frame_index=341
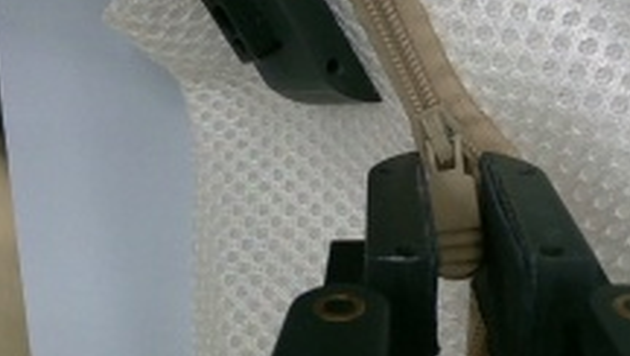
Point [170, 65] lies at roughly 15.9 cm from the camera.
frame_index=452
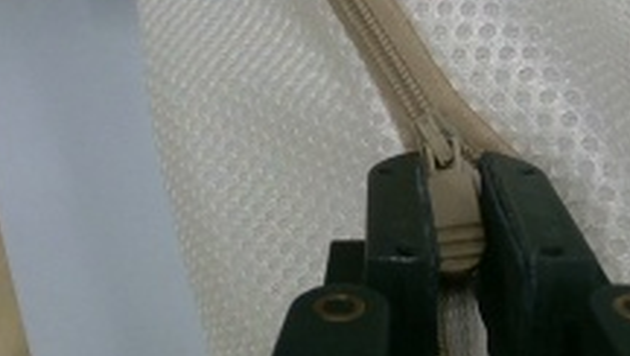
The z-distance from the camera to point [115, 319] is 18.9 cm.
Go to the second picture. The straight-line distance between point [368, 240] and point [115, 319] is 13.2 cm.
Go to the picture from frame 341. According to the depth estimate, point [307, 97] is 13.1 cm from the camera.
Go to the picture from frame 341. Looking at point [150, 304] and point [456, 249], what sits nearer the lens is point [456, 249].
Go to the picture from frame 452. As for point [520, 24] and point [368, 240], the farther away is point [520, 24].
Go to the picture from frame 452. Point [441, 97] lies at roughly 9.8 cm from the camera.
